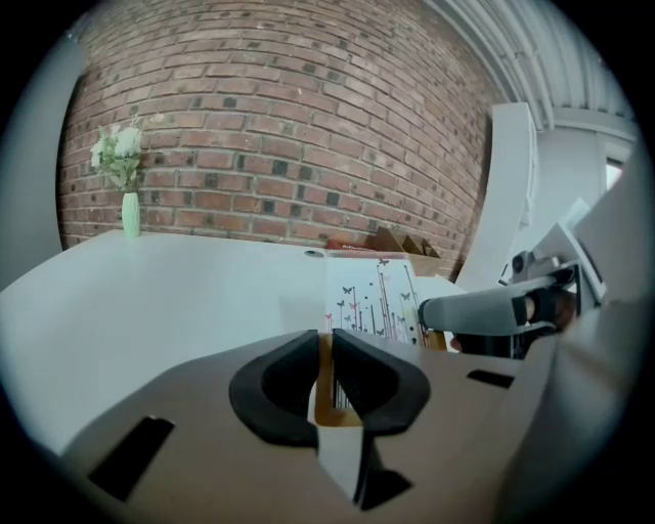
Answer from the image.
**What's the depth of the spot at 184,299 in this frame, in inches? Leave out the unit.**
6.8

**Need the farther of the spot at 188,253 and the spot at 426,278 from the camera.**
spot at 426,278

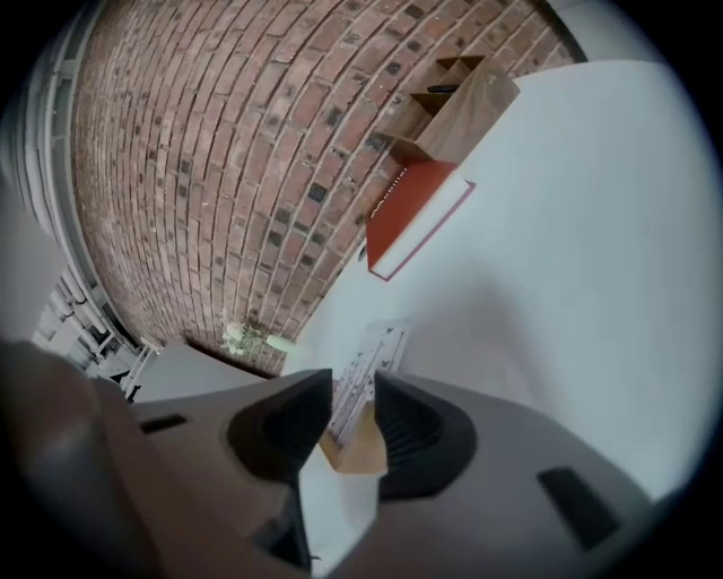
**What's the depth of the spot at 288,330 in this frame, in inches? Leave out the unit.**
29.0

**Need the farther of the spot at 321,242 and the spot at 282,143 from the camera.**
spot at 321,242

